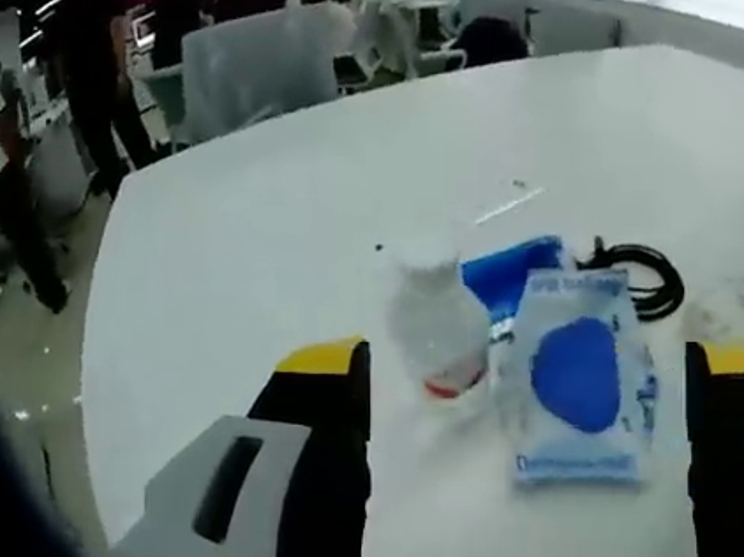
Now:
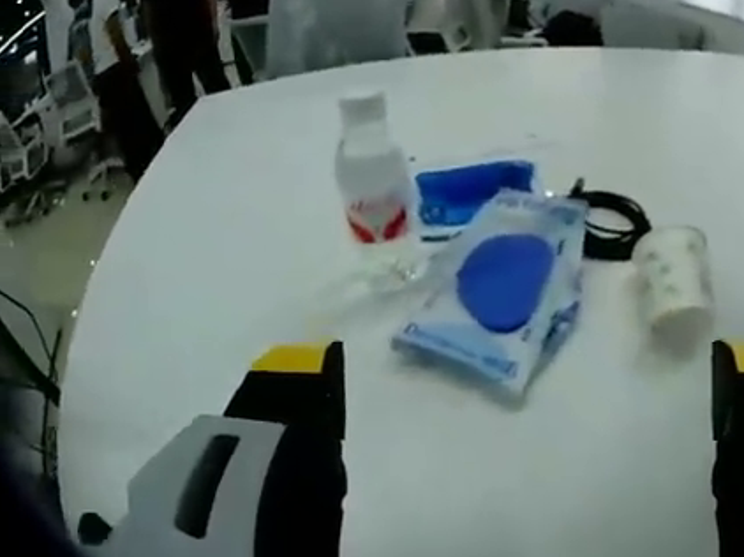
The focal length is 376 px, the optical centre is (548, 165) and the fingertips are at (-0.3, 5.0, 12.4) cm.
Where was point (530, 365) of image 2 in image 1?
[643, 452]
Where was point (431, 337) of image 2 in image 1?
[544, 463]
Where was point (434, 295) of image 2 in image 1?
[523, 414]
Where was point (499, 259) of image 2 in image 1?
[564, 353]
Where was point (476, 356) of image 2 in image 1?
[594, 464]
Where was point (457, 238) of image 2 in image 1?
[512, 340]
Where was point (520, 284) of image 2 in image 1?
[596, 374]
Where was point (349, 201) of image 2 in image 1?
[429, 370]
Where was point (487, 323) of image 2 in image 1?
[584, 425]
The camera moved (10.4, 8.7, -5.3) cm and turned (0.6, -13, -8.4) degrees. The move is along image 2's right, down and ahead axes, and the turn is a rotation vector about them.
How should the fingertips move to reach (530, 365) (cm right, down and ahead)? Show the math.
In image 1: (643, 452)
Lens distortion: too large to triangulate
Estimated depth: about 26.0 cm
Right of the camera: about -1.4 cm
Down from the camera: about 15.3 cm
Offset = (right, down, depth) - fingertips = (-1.4, 15.3, 26.0) - (-0.3, 5.0, 12.4) = (-1.1, 10.3, 13.6) cm
If I closed now, would that point be between the fingertips? no
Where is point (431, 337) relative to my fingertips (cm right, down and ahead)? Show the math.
In image 1: (544, 463)
Lens distortion: large, but it mostly cancels out here
Without the rotation = (544, 463) rotated by (-0.6, 13, 8.4) degrees = (585, 475)
Parallax in x = 585 - 431 = 154 px
Pixels from centre = 585 - 548 = 37 px
Depth = (focal length * move right - pixels from centre * move ahead) / parallax = (376 * 10.4 - 37 * (-5.3)) / 154 = (3910.4 - (-196.1)) / 154 = 4106.5 / 154 = 26.7 cm
Right of the camera: about -9.3 cm
Down from the camera: about 13.7 cm
Offset = (right, down, depth) - fingertips = (-9.3, 13.7, 26.7) - (-0.3, 5.0, 12.4) = (-9.0, 8.7, 14.3) cm
If I closed now, would that point be between the fingertips? no
